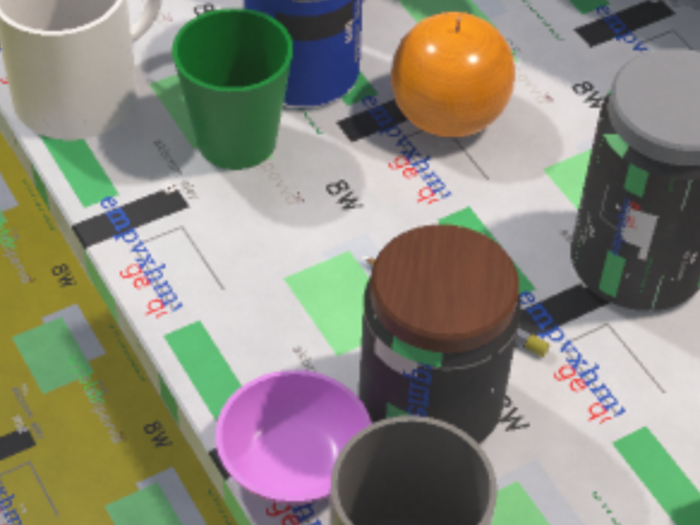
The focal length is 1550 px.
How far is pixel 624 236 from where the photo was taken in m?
0.857

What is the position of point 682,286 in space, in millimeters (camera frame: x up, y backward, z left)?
(-14, -887, -189)

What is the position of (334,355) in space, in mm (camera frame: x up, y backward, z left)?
(-53, -879, 9)

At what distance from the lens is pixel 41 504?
154.2cm

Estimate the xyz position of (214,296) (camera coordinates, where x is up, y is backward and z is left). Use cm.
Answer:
(-2.0, -90.4, 7.9)

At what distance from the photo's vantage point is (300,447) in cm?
83.5

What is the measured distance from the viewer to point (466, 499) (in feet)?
2.504

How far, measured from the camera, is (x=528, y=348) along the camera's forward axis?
34.64 inches

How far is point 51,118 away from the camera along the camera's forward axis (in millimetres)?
968

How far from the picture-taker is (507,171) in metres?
0.974

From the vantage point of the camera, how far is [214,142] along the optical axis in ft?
3.111

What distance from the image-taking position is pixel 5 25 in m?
0.923
